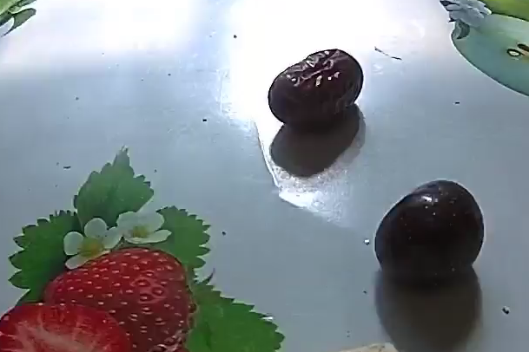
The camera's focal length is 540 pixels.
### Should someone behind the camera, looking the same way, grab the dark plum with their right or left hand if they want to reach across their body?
Left.

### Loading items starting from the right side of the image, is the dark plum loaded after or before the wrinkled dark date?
Before.

